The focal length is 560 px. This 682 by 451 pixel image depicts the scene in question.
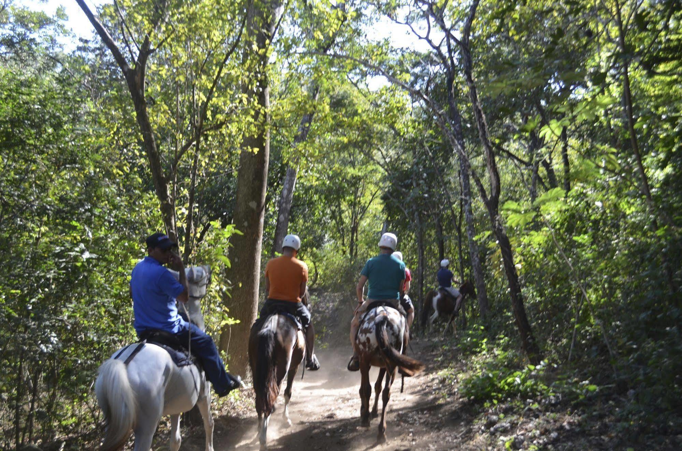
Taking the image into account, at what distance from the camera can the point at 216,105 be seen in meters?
9.23

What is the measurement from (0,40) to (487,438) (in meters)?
26.1

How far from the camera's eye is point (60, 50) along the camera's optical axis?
37.3 metres

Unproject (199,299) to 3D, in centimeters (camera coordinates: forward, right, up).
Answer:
(646, -162, -86)

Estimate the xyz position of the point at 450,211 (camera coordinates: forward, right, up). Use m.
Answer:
(22.27, 4.33, 0.54)

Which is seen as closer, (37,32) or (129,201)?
(129,201)

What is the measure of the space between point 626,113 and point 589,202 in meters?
1.39

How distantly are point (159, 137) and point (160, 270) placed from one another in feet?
14.4

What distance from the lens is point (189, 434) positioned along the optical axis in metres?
7.45

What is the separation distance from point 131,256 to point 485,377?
502 cm

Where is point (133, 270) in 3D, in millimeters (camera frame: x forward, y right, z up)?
(5555, -2054, -442)

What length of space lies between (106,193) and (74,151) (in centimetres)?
96

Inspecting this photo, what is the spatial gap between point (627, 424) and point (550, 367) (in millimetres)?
2817

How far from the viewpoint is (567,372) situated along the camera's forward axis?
7055 mm

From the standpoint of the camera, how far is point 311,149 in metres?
10.1

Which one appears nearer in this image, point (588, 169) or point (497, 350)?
point (588, 169)

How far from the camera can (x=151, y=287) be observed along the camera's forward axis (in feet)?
17.4

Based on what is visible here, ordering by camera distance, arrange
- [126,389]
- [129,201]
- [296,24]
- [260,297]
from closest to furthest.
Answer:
[126,389] < [129,201] < [296,24] < [260,297]

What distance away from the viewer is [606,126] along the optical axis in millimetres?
11406

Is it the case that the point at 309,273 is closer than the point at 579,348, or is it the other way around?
the point at 579,348

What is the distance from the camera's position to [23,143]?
21.9ft

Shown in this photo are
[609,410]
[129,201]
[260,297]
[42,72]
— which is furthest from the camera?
[42,72]

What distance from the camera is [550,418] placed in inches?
243
